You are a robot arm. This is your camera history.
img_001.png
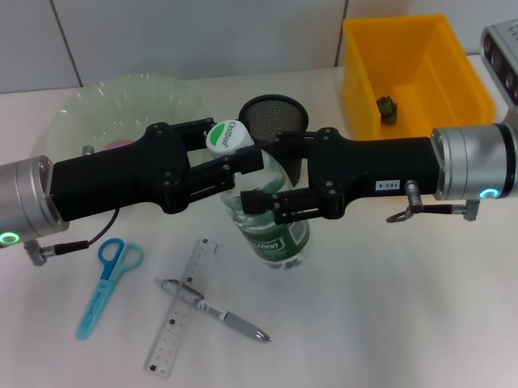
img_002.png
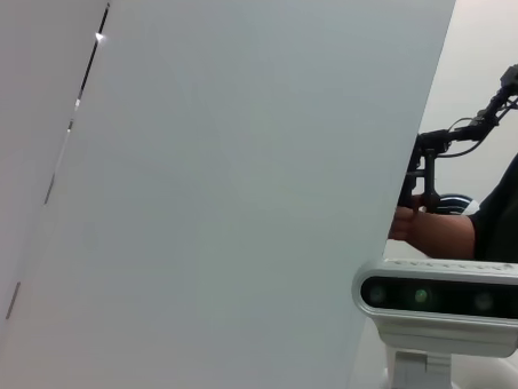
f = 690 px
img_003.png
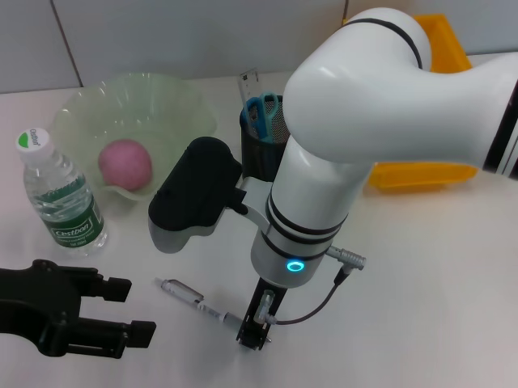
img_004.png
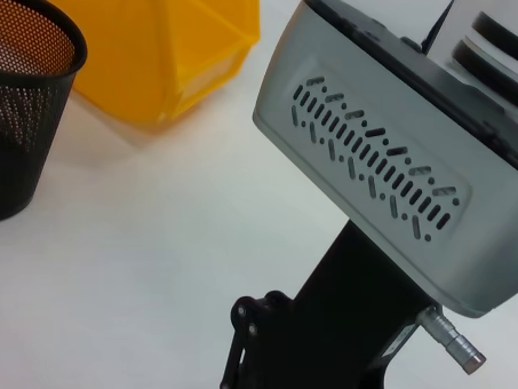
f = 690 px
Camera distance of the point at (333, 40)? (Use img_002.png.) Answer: The camera is 812 millimetres from the point at (333, 40).
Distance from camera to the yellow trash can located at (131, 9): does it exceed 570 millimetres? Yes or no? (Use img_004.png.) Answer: no
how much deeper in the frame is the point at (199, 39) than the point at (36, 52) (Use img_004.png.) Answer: Around 182 millimetres deeper.
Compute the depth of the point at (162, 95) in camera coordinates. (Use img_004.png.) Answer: 466 millimetres or so.
